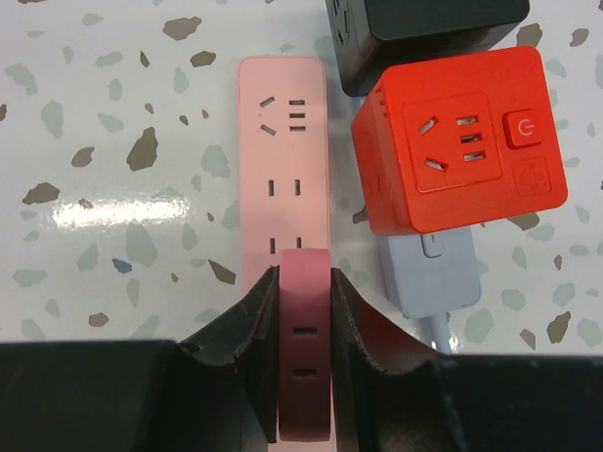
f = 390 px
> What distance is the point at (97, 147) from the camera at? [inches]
8.2 inches.
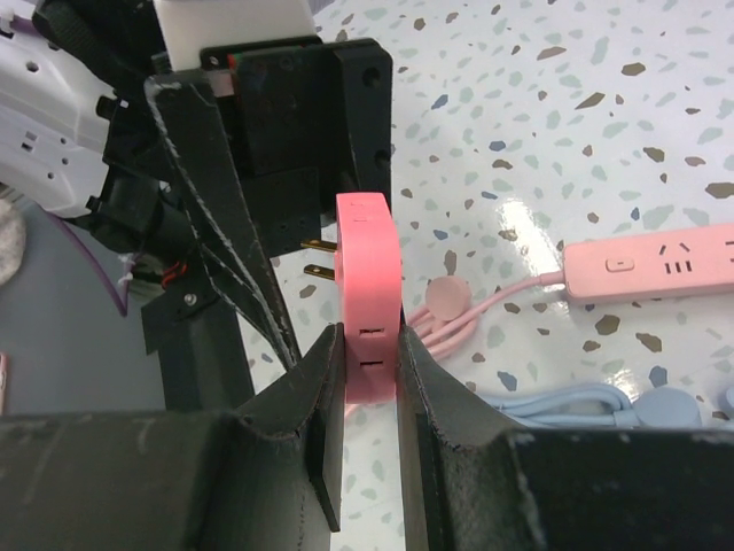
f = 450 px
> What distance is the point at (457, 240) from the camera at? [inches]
16.7 inches.
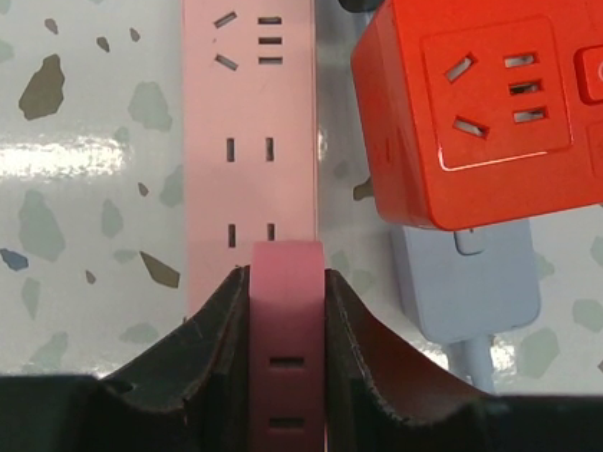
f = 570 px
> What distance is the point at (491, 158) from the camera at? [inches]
5.0 inches.
